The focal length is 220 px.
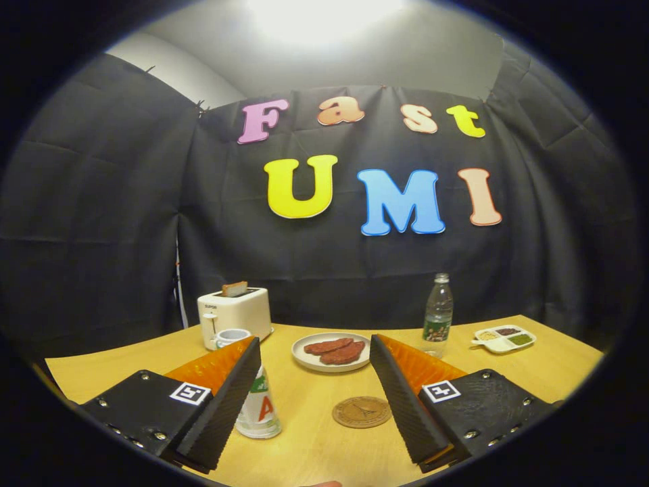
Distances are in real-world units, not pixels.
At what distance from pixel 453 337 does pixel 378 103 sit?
1122 mm

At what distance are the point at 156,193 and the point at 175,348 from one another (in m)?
0.73

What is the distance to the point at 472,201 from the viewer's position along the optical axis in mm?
755

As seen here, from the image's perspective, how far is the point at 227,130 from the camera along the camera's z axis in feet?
2.95

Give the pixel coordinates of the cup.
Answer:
[259, 409]

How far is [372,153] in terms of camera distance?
32.35 inches

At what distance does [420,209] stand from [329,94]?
0.80 m

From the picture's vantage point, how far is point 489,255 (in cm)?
72.5

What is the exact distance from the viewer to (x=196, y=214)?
2.769 ft

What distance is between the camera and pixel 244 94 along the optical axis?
1.11m

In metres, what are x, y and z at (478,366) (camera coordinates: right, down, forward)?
(0.293, 0.259, 0.273)

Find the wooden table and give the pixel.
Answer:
[556,372]

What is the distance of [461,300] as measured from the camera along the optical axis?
0.72 meters

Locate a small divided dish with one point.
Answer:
(504, 338)

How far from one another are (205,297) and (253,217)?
1.555ft

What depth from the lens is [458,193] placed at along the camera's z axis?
768mm

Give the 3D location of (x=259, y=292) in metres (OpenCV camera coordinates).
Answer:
(-0.164, 0.141, 0.529)

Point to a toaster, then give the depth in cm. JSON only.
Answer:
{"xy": [234, 312], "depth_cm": 40.0}

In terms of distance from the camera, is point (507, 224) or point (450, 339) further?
point (507, 224)

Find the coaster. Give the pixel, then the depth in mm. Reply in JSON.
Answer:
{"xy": [360, 411], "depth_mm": 208}

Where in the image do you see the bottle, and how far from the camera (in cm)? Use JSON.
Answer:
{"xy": [438, 315], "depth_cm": 36.0}

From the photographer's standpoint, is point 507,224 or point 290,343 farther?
point 507,224

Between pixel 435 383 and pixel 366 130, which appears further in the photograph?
pixel 366 130
